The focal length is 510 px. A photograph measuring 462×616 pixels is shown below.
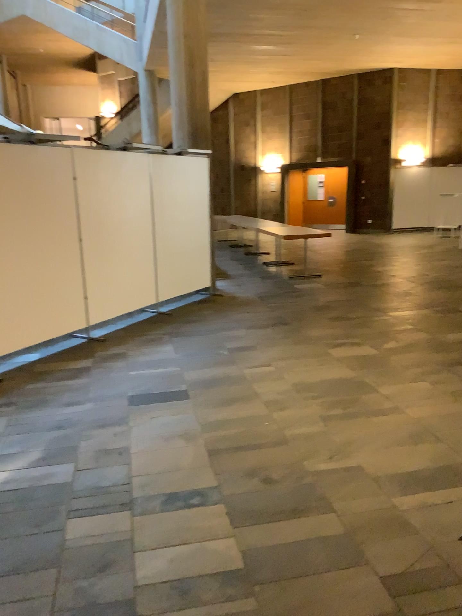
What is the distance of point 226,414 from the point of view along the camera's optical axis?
357 cm

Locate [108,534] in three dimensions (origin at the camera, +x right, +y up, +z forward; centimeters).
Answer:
(-56, -106, 235)

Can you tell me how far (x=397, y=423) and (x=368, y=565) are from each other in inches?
54.8

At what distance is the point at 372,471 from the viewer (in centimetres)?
284

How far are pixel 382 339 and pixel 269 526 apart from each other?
2.87m

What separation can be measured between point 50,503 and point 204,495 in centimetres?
78

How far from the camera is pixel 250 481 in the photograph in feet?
9.08

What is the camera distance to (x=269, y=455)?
9.97ft

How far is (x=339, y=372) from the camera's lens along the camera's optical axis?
166 inches

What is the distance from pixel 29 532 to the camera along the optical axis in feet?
7.84

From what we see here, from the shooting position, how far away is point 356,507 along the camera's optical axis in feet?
8.25

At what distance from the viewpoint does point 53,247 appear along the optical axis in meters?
4.79

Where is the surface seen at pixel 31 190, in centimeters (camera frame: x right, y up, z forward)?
(-175, 98, 453)

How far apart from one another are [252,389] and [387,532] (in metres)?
1.77

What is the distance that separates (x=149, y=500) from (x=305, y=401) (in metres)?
1.52

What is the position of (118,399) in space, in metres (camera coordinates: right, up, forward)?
(-0.83, -0.73, 3.83)

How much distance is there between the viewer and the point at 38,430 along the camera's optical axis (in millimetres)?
3385

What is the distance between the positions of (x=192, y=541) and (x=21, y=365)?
291cm
